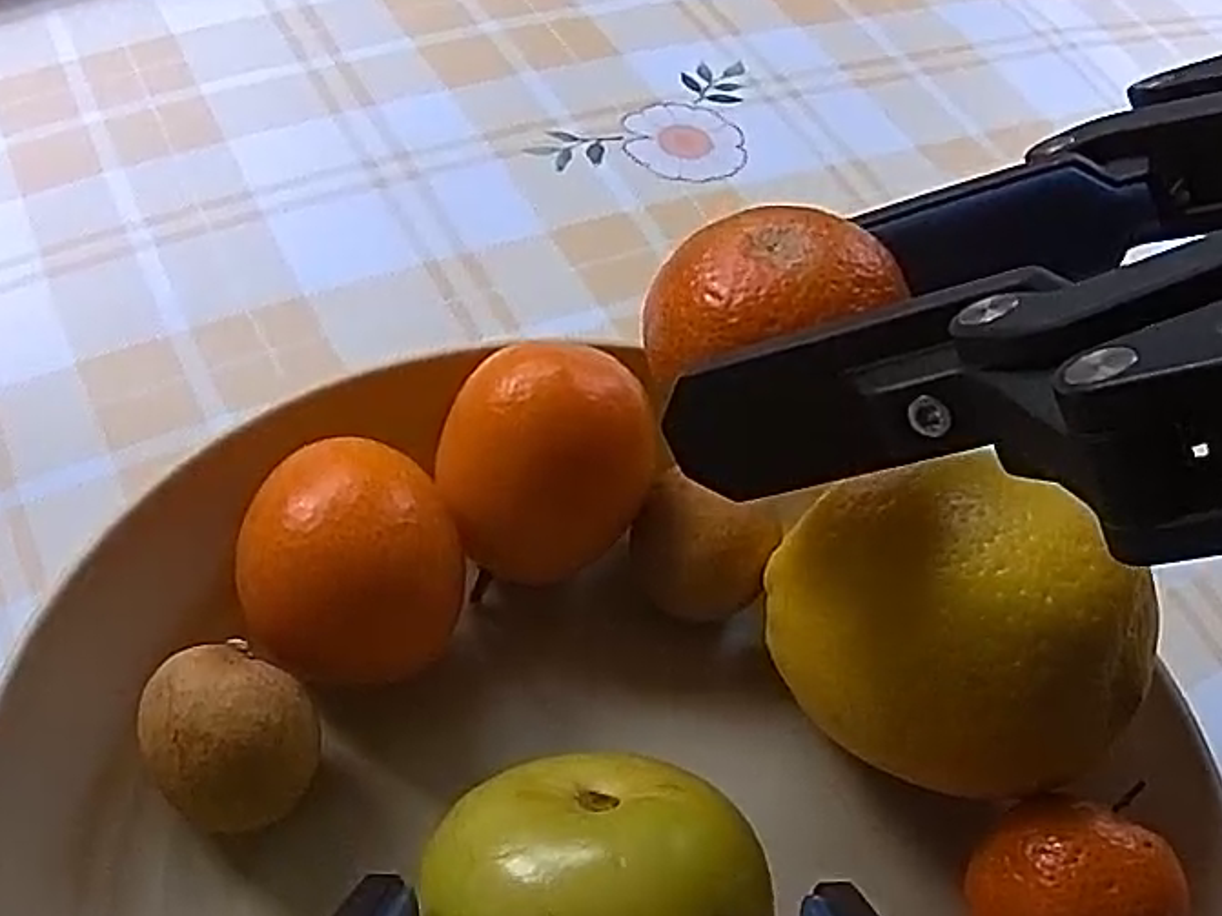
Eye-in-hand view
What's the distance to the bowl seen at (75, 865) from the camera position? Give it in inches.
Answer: 7.3
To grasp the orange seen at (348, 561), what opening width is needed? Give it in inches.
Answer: 1.4
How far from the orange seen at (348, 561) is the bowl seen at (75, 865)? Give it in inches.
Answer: 2.4
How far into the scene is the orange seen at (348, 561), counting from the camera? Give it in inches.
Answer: 7.9
